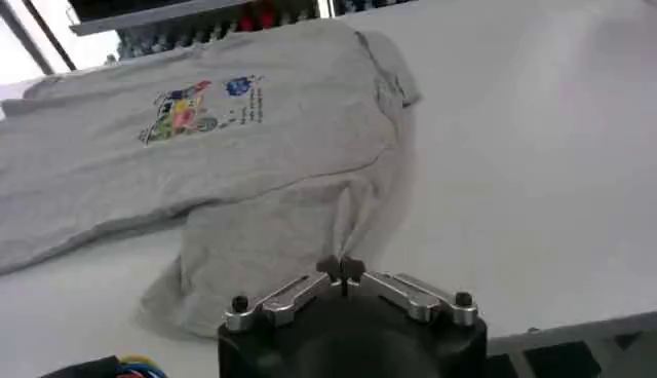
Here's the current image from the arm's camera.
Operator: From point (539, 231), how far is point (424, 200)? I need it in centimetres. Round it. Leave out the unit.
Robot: 8
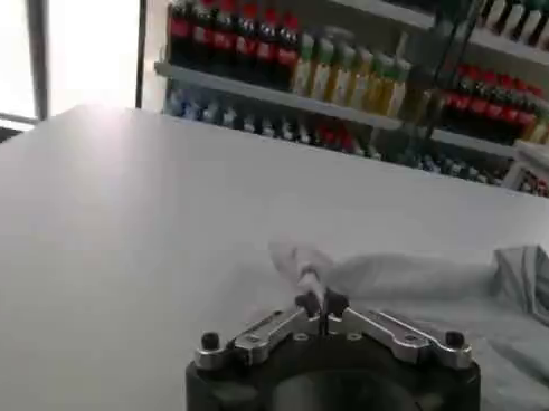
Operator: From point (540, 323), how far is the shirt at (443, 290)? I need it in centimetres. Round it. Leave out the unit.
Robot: 9
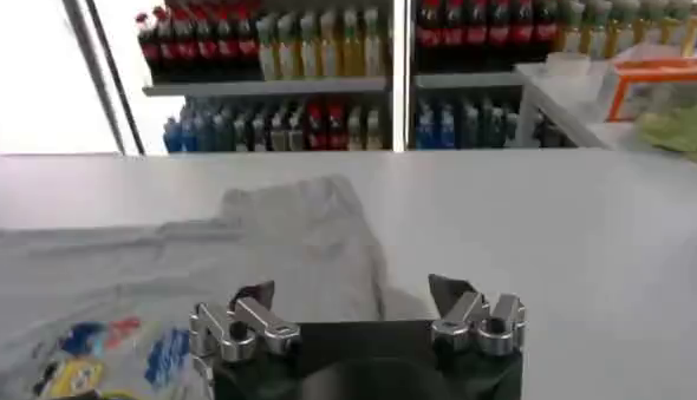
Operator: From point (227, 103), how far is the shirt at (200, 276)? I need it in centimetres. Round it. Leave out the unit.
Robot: 134
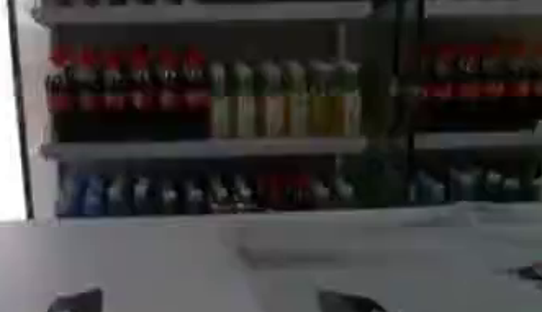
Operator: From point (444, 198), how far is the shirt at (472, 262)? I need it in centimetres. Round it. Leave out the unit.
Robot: 102
